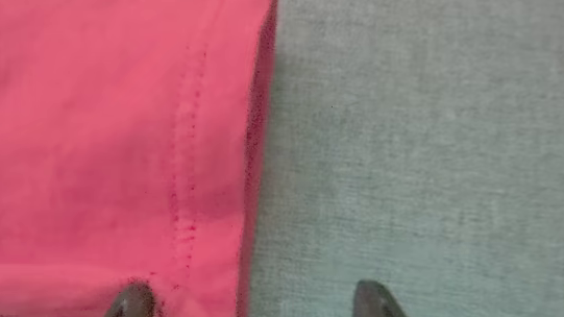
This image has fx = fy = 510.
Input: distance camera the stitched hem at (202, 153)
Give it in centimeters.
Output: That's 12.0 cm.
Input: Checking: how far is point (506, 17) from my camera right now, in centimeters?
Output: It's roughly 16.6 cm from the lens.
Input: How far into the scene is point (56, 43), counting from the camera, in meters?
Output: Approximately 0.136 m.
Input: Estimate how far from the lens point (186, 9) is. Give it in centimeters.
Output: Around 13.7 cm.
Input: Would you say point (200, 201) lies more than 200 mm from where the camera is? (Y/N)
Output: N.
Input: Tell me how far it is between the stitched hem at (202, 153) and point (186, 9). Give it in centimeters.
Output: It comes to 4.0 cm.
